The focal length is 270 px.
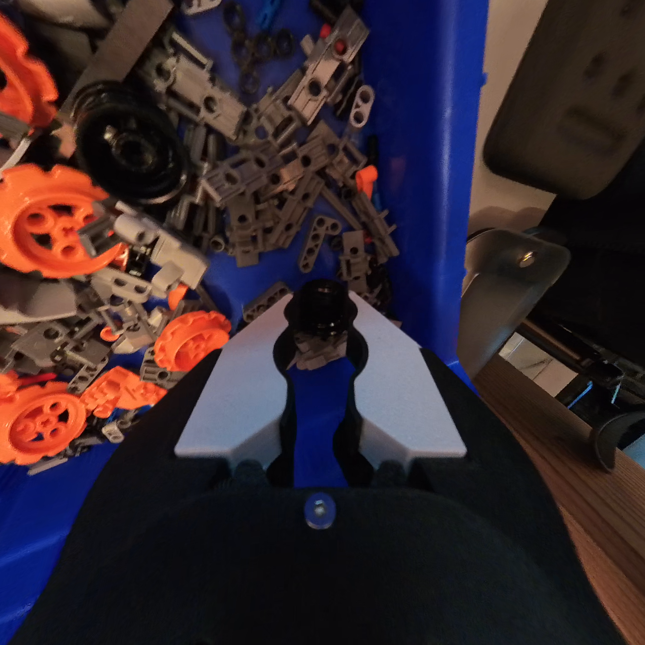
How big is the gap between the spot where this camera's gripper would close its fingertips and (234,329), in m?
0.058

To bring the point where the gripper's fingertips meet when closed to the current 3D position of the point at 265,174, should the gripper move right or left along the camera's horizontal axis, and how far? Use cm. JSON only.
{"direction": "left", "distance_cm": 2.4}

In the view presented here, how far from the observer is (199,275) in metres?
0.121

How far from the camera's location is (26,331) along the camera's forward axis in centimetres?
11.3

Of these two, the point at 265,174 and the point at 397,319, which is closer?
the point at 265,174

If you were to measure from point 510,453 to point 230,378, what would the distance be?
75mm

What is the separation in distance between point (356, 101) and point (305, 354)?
13.7cm

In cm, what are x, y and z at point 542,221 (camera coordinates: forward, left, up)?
(20.4, -16.6, 7.6)

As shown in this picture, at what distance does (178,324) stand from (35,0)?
10.9 cm

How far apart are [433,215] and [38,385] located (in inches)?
8.25

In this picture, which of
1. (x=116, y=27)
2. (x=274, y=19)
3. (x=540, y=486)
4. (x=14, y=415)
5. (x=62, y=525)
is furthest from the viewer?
(x=62, y=525)

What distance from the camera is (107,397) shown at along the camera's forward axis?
0.142 metres

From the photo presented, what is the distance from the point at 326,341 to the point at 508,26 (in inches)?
7.11

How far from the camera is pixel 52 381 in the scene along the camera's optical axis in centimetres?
14.2

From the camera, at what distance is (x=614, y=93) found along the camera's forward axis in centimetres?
13.9

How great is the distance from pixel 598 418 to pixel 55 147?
18.86 inches

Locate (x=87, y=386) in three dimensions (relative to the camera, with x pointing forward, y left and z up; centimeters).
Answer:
(14.7, 12.7, -3.5)

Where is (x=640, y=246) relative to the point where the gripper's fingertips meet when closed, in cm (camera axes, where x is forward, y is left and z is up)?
(1.7, -19.8, 3.2)

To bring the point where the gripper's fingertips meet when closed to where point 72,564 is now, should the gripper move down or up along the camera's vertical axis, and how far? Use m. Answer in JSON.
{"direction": "down", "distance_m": 0.057}

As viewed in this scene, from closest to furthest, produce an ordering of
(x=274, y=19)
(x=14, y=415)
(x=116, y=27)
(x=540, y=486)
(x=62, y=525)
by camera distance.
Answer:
(x=540, y=486) → (x=116, y=27) → (x=274, y=19) → (x=14, y=415) → (x=62, y=525)

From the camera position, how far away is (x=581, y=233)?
19.1cm

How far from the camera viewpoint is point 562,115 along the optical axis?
0.455 ft

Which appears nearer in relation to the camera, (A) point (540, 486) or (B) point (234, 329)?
(A) point (540, 486)

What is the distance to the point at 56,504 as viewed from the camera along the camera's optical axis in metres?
0.157

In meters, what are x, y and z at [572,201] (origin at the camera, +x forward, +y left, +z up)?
(0.188, -0.173, 0.084)

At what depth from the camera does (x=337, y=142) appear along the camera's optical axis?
125 mm

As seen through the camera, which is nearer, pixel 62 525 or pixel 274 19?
pixel 274 19
